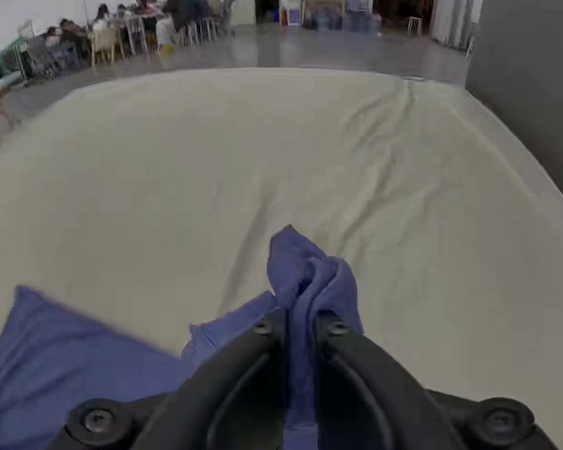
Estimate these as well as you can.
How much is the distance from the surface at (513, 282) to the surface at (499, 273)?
0.028 m
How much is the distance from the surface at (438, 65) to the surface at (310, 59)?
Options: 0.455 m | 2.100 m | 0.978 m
2.100 m
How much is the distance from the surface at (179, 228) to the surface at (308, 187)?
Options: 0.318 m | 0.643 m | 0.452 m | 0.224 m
0.224 m
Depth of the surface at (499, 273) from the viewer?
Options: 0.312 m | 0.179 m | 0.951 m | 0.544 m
0.312 m
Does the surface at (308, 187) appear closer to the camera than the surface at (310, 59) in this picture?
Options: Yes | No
Yes
